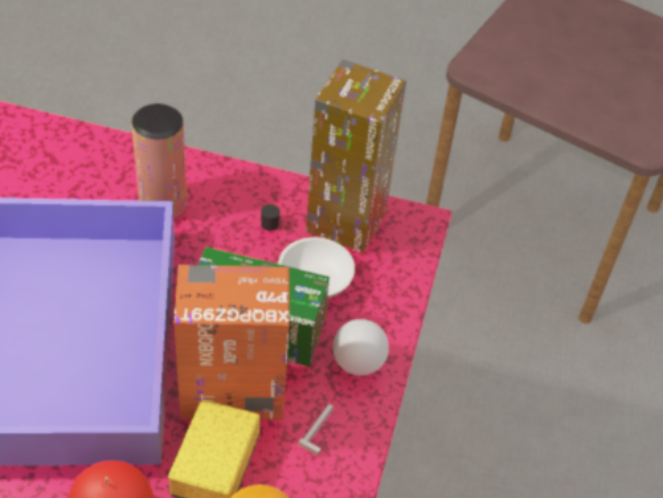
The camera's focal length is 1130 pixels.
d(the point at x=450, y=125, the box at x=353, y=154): 1.0 m
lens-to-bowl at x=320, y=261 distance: 1.3 m
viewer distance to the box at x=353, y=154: 1.2 m
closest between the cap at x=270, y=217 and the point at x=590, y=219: The cap at x=270, y=217
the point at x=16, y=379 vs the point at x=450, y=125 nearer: The point at x=16, y=379
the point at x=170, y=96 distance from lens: 2.7 m
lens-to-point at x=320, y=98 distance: 1.1 m
